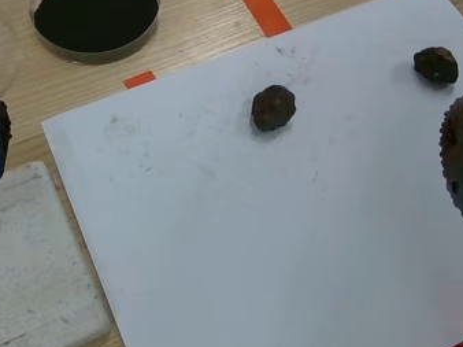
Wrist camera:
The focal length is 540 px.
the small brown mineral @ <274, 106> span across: 2.5 centimetres
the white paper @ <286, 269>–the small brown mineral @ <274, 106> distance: 9.3 centimetres
